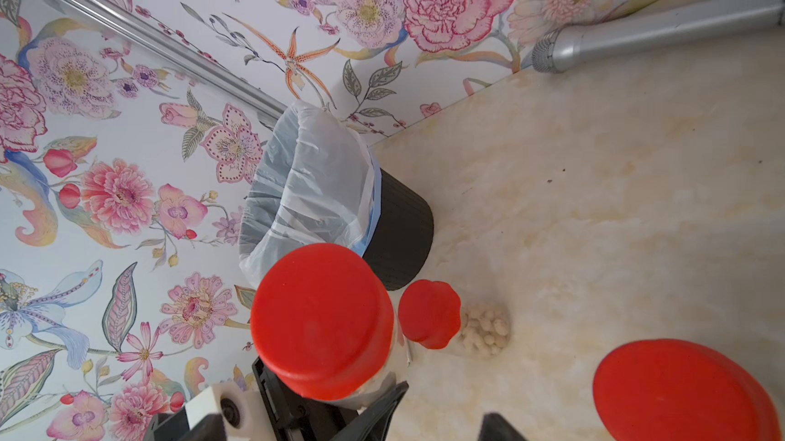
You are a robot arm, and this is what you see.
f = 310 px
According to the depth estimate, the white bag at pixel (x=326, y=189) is 369 mm from the camera.
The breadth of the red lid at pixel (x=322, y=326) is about 59 mm.
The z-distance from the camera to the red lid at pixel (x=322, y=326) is 131 mm.
